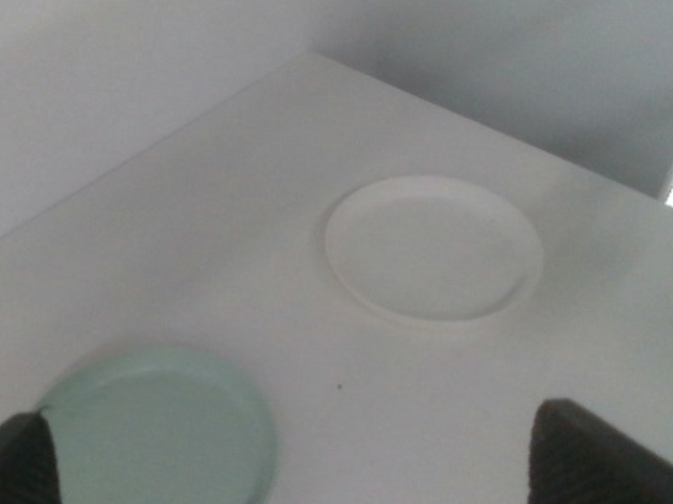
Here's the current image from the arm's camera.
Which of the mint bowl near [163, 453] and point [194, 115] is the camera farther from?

Point [194, 115].

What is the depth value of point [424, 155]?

32.0 in.

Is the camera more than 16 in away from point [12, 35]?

Yep.

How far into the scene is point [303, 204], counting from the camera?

30.1 in.

